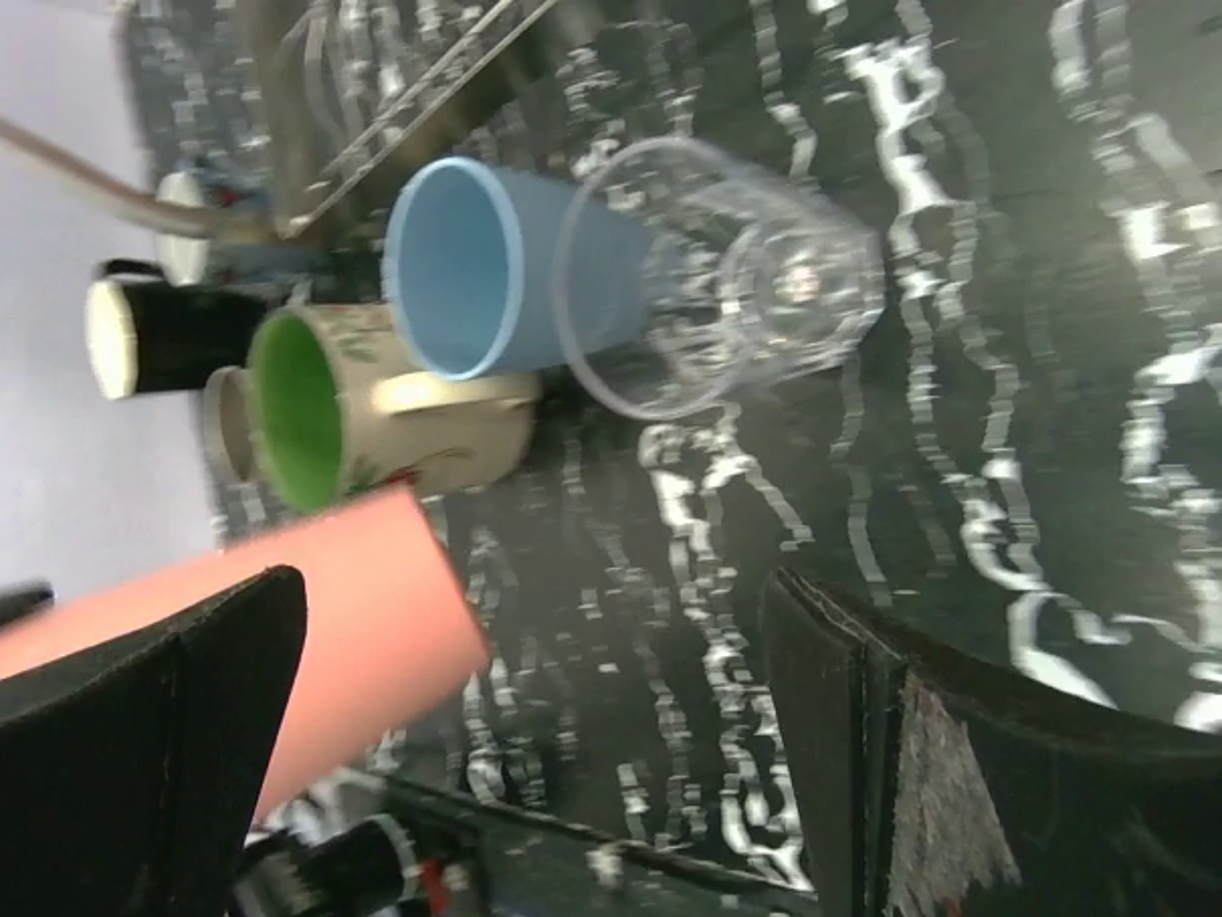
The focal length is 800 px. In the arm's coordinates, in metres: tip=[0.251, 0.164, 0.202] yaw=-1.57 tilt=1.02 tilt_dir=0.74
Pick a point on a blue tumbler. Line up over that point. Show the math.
Blue tumbler: at (473, 263)
Where the gripper would land: (939, 466)
Error right in the image ≈ -0.167 m
Error up in the image ≈ 0.073 m
Image right, in the arm's axes = (cos(yaw), sin(yaw)) = (cos(-1.57), sin(-1.57)) = (0.001, -1.000)
Image up, in the arm's axes = (-sin(yaw), cos(yaw)) = (1.000, 0.001)
Move = error right × image right + error up × image up = -0.167 × (0.001, -1.000) + 0.073 × (1.000, 0.001) = (0.073, 0.167) m
Target = tip + move = (0.251, 0.164) + (0.073, 0.167) = (0.324, 0.331) m
Length of the move = √(0.073² + 0.167²) = 0.182 m
Already lined up (within 0.02 m)? 0.182 ≥ 0.02, so no
